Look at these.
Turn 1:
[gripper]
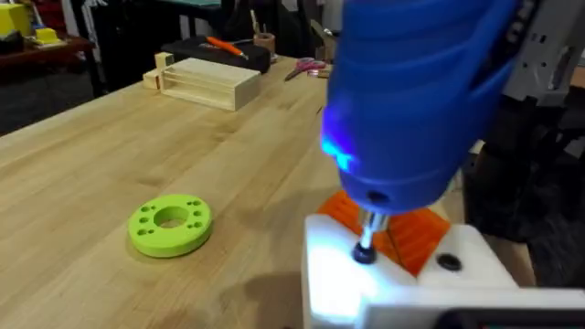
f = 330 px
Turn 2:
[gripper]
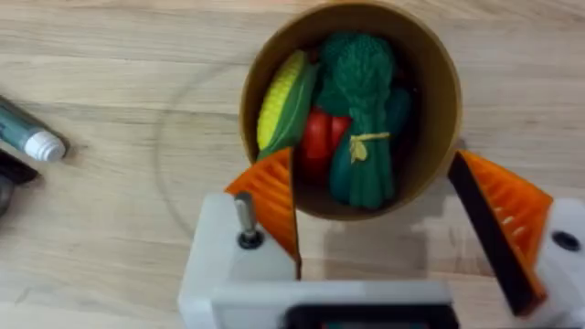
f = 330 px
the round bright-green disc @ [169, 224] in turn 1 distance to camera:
15 inches
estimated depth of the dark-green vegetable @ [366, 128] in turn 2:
9 inches
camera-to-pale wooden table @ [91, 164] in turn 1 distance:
19 inches
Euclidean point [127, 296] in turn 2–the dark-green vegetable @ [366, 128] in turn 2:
12 inches
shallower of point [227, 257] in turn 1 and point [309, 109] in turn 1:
point [227, 257] in turn 1
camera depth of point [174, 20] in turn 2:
13 inches
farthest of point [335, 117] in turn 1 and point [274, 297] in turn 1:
point [274, 297] in turn 1
